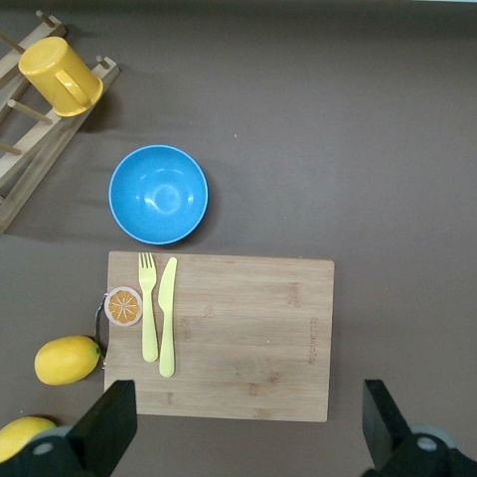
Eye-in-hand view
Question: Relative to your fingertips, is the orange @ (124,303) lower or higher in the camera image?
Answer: higher

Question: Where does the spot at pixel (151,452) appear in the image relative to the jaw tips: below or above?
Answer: below

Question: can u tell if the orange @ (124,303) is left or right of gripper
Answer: left

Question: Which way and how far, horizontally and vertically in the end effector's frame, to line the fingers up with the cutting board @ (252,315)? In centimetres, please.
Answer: left: 2.2 and down: 7.8

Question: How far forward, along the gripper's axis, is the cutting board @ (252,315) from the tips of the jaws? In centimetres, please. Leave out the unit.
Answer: 39.2

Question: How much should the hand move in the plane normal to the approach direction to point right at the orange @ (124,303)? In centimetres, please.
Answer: left: 20.8 and down: 6.0

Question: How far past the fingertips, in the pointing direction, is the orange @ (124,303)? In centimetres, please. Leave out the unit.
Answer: 38.9

